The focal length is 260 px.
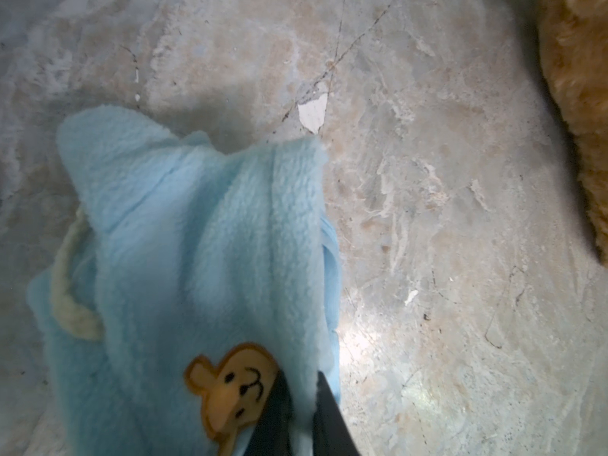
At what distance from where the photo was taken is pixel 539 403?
19.1cm

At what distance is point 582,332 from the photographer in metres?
0.21

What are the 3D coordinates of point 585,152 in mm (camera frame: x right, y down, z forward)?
(198, -49, 185)

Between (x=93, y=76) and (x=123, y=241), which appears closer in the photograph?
(x=123, y=241)

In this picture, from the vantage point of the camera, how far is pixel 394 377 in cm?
14.8

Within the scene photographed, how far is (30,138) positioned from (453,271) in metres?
0.22

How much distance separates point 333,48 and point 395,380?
0.18 meters

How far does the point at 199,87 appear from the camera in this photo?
0.12m

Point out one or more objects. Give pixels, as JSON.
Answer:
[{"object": "cream cord", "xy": [66, 300]}, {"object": "light-blue fleece garment", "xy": [196, 236]}]

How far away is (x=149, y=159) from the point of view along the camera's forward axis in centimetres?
7.5

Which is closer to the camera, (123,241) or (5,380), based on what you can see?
(123,241)

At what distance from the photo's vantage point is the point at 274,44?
0.419 feet

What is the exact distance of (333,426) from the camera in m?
0.07

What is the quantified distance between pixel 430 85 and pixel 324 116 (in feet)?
0.25

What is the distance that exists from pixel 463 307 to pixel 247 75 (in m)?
0.18

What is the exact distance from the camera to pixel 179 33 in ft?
0.37

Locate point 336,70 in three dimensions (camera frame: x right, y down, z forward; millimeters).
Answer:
(17, -78, 139)

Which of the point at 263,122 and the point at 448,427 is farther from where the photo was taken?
the point at 448,427
